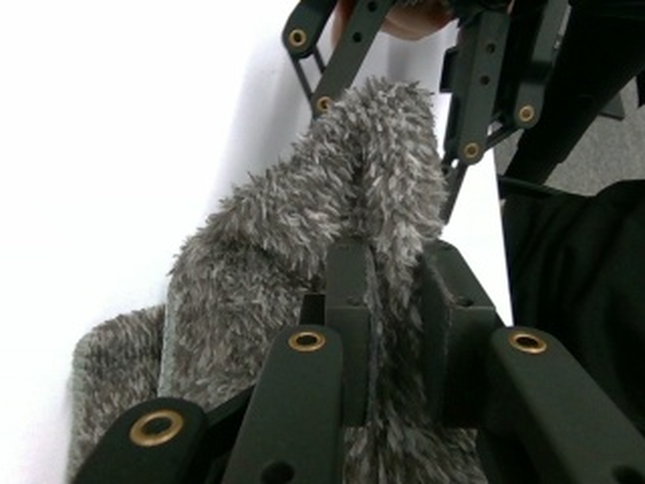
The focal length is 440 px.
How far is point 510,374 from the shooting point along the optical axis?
0.192 ft

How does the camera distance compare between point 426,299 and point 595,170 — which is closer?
point 426,299

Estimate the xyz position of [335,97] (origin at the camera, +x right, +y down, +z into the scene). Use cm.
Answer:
(0.5, -5.0, 15.1)

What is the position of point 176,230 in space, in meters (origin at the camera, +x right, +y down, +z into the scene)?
(-0.065, -0.005, 0.201)

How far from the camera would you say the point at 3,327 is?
0.574 feet

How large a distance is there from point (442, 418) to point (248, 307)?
4.5 cm

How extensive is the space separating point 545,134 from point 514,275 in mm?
223

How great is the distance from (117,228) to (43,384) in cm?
6.7

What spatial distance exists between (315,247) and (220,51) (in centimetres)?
19.3

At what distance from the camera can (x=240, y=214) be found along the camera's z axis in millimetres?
97

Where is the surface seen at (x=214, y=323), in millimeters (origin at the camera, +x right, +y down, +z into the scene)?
(-23, 18, 96)

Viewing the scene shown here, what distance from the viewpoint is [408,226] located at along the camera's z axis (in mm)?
89

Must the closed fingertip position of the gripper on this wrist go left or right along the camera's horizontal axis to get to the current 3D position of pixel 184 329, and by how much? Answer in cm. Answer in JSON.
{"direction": "left", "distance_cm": 4.8}

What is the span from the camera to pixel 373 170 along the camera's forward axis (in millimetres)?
93

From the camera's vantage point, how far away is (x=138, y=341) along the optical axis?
0.463 feet

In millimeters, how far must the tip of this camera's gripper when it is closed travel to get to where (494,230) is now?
137

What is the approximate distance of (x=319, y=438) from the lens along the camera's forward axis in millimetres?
50

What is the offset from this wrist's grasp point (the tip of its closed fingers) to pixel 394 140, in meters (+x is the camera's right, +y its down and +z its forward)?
(-0.002, -0.028, -0.018)

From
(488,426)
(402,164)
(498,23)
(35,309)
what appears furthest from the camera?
(35,309)

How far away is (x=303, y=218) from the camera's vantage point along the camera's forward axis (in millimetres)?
97

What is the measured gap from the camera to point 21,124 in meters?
0.210

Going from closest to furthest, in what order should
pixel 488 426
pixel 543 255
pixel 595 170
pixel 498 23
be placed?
pixel 488 426 < pixel 498 23 < pixel 543 255 < pixel 595 170

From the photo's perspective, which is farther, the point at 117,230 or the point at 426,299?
the point at 117,230

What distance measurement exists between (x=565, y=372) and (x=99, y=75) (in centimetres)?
24.6

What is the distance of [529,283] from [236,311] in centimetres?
27.1

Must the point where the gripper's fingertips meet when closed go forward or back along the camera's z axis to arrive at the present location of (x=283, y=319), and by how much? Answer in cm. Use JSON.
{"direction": "back", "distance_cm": 1.7}

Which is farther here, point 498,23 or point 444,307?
point 498,23
